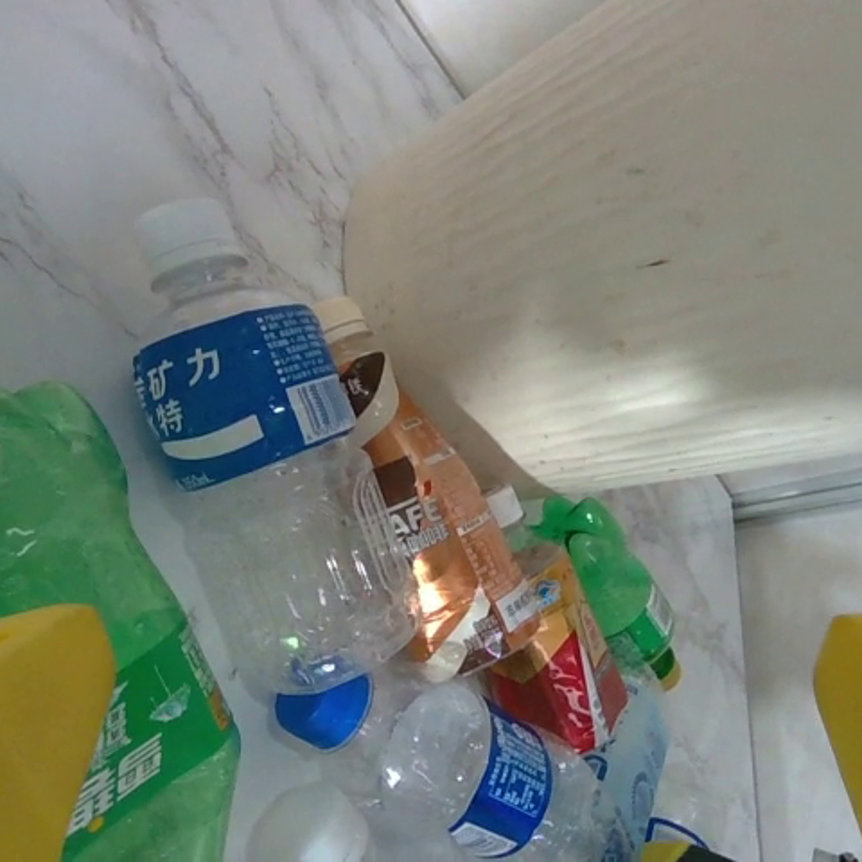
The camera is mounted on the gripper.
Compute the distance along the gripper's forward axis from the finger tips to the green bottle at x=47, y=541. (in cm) Roughly 5.2 cm
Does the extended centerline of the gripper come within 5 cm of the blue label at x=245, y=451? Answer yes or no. No
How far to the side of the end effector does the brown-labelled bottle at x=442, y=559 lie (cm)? 0.9 cm to the left
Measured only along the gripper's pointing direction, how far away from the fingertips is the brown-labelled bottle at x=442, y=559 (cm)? Roughly 14.8 cm
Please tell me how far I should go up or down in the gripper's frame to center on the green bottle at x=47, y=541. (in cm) 2.5 cm down
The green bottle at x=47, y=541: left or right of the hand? Left
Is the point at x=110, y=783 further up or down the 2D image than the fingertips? Down
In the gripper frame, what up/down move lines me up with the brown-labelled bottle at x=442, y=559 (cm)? 10.9 cm down
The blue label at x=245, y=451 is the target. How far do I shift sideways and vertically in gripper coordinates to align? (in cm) 6.6 cm to the left, 3.7 cm down
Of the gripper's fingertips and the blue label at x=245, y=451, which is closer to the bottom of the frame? The gripper's fingertips
